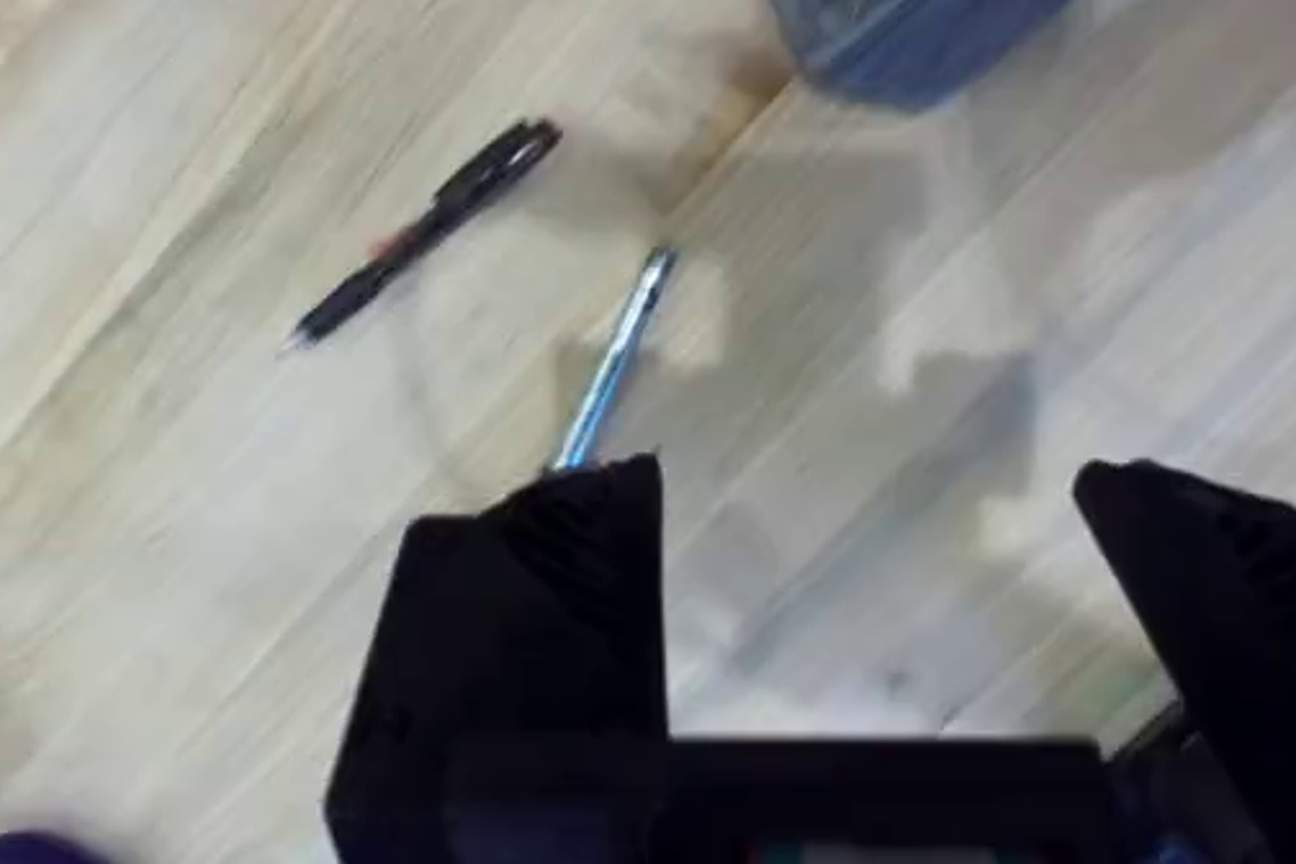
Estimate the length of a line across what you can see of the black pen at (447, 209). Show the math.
Physical size ~ 13.8 cm
Edge pixels: (286, 348), (548, 124)
Size in the image = sqrt((548 - 286)**2 + (348 - 124)**2) = 345 px
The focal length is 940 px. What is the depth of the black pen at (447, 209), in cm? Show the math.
Distance from the camera = focal length * physical size / size in the image = 940 * 13.8 / 345 = 37.6 cm
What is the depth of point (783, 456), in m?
0.376
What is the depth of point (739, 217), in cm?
36.2
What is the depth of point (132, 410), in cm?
38.4
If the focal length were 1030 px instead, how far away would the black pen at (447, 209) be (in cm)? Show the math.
Distance from the camera = focal length * physical size / size in the image = 1030 * 13.8 / 345 = 41.2 cm
